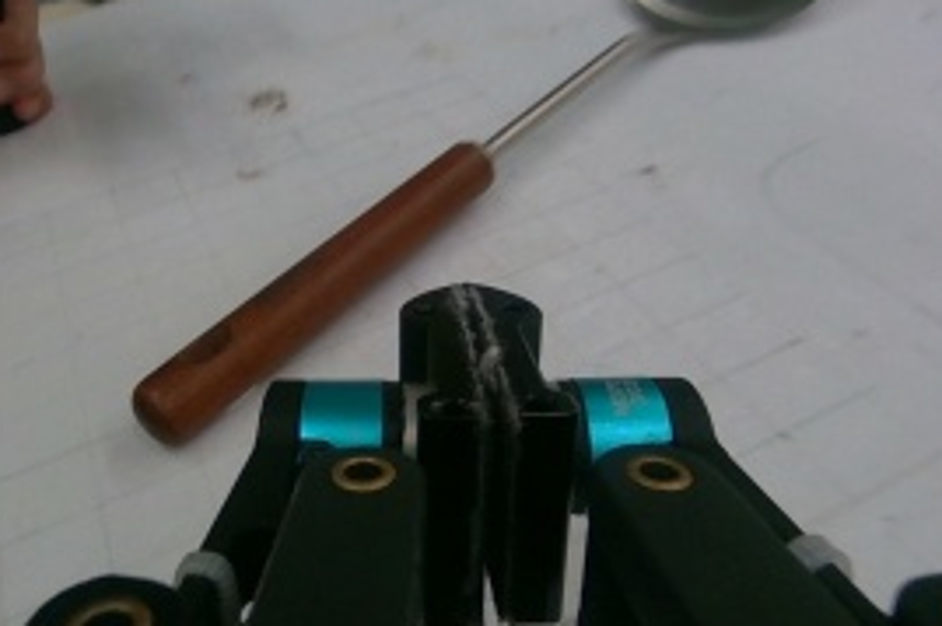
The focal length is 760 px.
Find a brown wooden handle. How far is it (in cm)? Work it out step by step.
Pixel: (239, 351)
Endpoints: (295, 264), (335, 313)
Span in pixels = √((335 - 295)² + (313 - 264)²) = 63 px
True span ≈ 1.7 cm
Depth = focal length · true span / span in pixels = 760 · 1.7 / 63 = 20.5 cm
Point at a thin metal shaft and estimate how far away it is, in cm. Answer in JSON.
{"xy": [639, 40], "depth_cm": 31.1}
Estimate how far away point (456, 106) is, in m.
0.291
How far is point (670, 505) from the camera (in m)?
0.066
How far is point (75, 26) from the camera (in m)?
0.412
